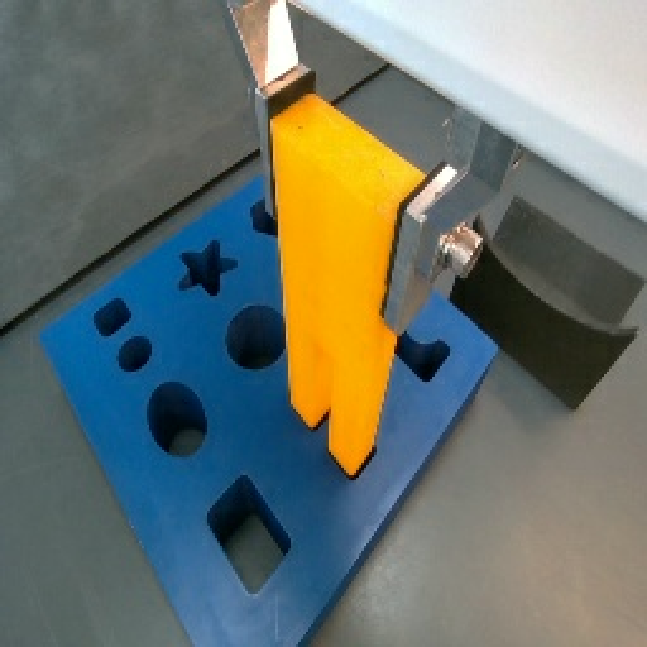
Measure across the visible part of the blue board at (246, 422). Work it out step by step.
True size ~ 23.8 cm
Opposite edges: (75, 308), (390, 519)
Apparent size = sqrt((390 - 75)**2 + (519 - 308)**2) = 379 px
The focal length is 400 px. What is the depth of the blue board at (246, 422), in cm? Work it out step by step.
Depth = focal length * true size / apparent size = 400 * 23.8 / 379 = 25.1 cm
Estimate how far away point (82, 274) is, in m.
0.361
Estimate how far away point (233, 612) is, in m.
0.191
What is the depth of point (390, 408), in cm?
24.7
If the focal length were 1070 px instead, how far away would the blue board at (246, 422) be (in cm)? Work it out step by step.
Depth = focal length * true size / apparent size = 1070 * 23.8 / 379 = 67.2 cm
